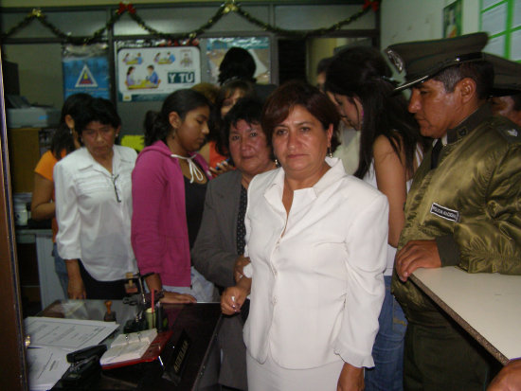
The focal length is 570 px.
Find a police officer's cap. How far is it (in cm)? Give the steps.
Position in the image: (435, 56)
Edges: (394, 65), (486, 43)
Span in the image = √((486 − 394)² + (65 − 43)²) = 95 px
Actual span ≈ 24.8 cm
Depth = focal length × actual span / span in the image = 570 × 24.8 / 95 = 148.8 cm
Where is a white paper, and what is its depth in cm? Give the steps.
Position in the image: (67, 332)
Edges: (26, 331), (116, 328)
Span in the image = √((116 − 26)² + (331 − 328)²) = 90 px
Actual span ≈ 25.4 cm
Depth = focal length × actual span / span in the image = 570 × 25.4 / 90 = 160.9 cm
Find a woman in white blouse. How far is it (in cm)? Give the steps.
Position in the image: (309, 256)
Edges: (306, 85), (312, 389)
Span in the image = √((312 − 306)² + (389 − 85)²) = 304 px
Actual span ≈ 77.2 cm
Depth = focal length × actual span / span in the image = 570 × 77.2 / 304 = 144.8 cm
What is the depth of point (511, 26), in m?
2.187
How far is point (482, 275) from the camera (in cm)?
136.6
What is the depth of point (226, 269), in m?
1.741
